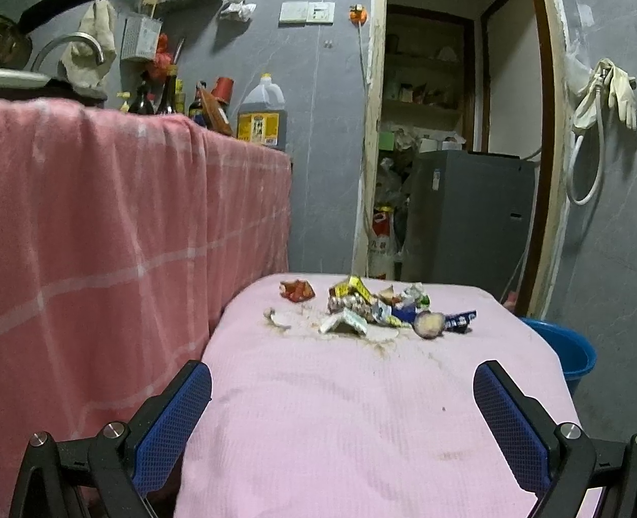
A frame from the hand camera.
Estimate, in the real 3D scene, the distance from the red scrap at column 296, row 289 to the doorway at column 459, row 135.
A: 1.140 meters
B: 2.068 meters
B
What's the depth of the spot at column 572, row 324 in this frame?
A: 0.580 meters
B: 0.392 meters
C: 0.859 meters
C
Could you estimate how far the blue wrapper at column 459, row 321 is from the camera?
A: 0.257 meters
B: 0.382 meters
B
What is the direct line distance between the pink striped towel at column 83, row 235 and the cut purple bulb at column 428, row 323?
A: 0.193 meters
B: 0.374 meters
B
Which is the more faraway one, the doorway at column 459, row 135 or the pink striped towel at column 83, row 235?
A: the pink striped towel
B: the doorway
B
what is distance of the red scrap at column 296, row 289 to the camera
A: 0.980 meters
B: 0.465 meters
B
i need the depth for the cut purple bulb at column 428, row 323
A: 0.370 meters
B: 0.191 meters
C: 0.098 meters
A
How far from the camera would you say the pink cloth at column 348, row 439 is?
A: 0.220 meters
B: 0.999 meters
C: 0.365 meters
D: 0.604 meters
A
